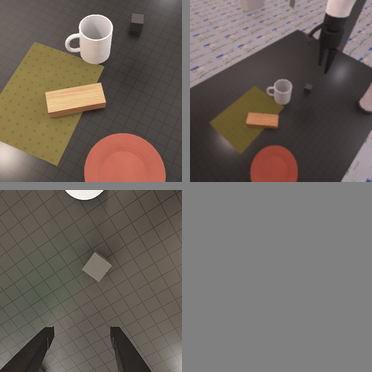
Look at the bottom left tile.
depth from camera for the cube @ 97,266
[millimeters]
251

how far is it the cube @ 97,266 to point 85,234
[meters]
0.062

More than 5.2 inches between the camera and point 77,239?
Yes

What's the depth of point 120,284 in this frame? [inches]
11.4

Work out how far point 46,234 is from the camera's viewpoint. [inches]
11.0

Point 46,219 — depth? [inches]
10.7

